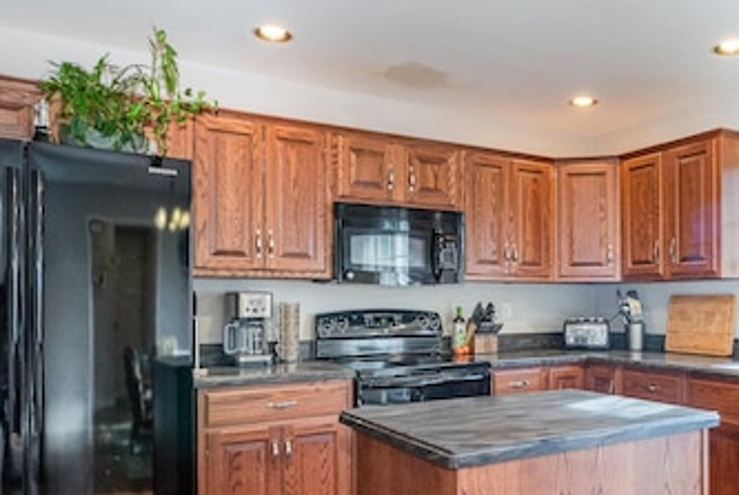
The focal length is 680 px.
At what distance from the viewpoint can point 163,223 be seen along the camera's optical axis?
2.80m

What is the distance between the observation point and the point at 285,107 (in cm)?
404

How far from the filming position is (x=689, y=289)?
4.03 metres

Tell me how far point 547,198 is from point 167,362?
8.50ft

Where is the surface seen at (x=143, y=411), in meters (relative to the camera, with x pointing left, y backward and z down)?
(0.84, -2.71, 0.64)

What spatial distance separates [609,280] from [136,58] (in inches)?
116

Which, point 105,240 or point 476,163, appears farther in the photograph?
point 476,163

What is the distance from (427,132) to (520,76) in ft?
2.76

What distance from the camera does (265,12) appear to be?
10.3 ft

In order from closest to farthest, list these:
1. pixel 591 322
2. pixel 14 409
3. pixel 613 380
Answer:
1. pixel 14 409
2. pixel 613 380
3. pixel 591 322

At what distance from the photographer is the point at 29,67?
3510 mm

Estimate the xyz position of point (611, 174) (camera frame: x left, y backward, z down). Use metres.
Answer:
(-1.59, -4.29, -0.48)

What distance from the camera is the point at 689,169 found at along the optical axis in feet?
12.3

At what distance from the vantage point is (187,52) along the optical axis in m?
3.68

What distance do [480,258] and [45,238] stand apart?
2332 mm

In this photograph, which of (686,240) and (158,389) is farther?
(686,240)

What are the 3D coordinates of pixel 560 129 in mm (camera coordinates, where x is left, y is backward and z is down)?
(-1392, -4833, -843)

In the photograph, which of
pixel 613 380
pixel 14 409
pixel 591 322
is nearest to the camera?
pixel 14 409

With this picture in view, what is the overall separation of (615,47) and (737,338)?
71.0 inches

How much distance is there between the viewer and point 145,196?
9.13ft

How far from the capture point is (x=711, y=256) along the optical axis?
11.7 feet

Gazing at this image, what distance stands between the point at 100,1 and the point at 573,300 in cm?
334

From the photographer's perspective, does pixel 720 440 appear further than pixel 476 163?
No
